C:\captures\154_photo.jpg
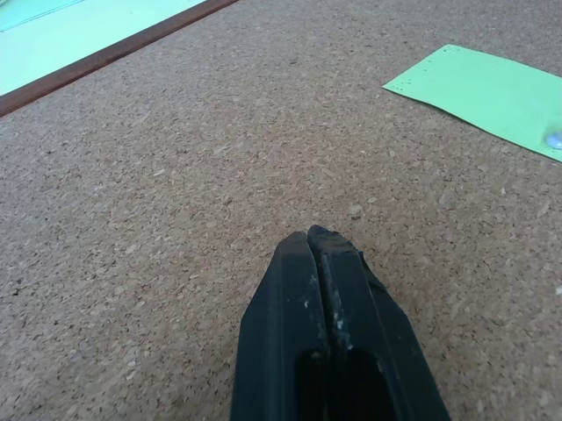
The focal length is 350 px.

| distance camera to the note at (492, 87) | 147 mm |
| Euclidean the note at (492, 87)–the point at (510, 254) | 86 mm |
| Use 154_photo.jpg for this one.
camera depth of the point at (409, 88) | 153 mm |
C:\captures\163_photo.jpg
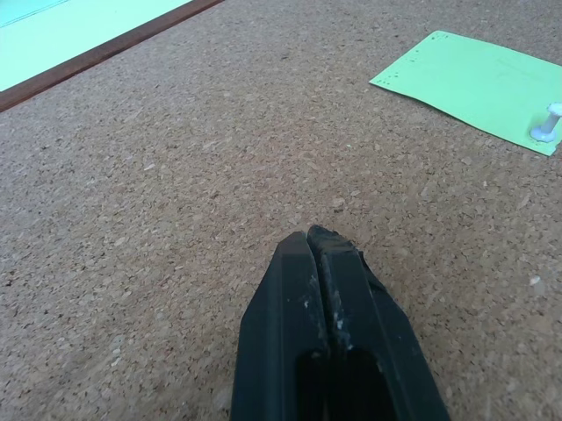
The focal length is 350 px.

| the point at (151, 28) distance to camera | 223 mm |
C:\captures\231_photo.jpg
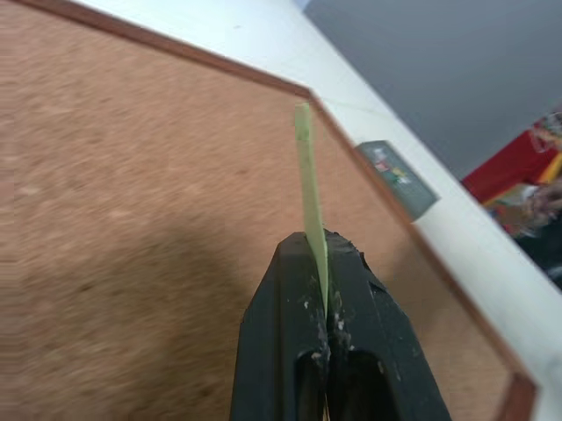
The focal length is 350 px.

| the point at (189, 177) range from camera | 148 mm |
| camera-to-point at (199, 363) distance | 99 mm |
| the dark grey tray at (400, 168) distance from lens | 377 mm |
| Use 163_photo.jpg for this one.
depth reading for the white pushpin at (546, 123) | 119 mm |
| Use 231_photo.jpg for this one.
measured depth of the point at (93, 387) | 80 mm |
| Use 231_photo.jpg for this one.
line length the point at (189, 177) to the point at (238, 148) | 46 mm |
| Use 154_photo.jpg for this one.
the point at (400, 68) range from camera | 164 mm |
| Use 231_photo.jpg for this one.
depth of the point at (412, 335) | 63 mm |
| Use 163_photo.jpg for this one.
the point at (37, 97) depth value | 189 mm |
